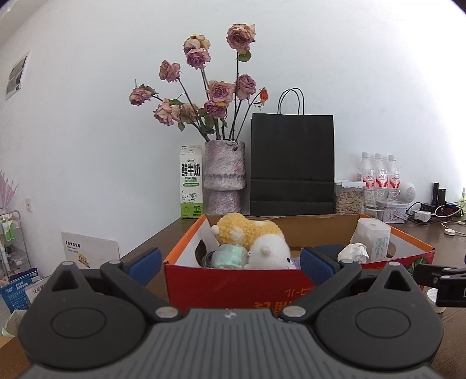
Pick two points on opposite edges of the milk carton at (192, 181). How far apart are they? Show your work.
Real size ≈ 6.8 cm
Edge pixels: (180, 182), (202, 181)
Size in the image = √((202 - 180)² + (182 - 181)²) = 22 px
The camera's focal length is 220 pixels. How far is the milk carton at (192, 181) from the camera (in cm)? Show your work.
Distance = focal length × real size / size in the image = 220 × 6.8 / 22 = 68.0 cm
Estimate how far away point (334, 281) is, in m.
0.075
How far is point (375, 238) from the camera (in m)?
0.251
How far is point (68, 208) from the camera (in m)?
0.870
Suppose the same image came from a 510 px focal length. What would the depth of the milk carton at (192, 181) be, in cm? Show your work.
Distance = focal length × real size / size in the image = 510 × 6.8 / 22 = 157.6 cm
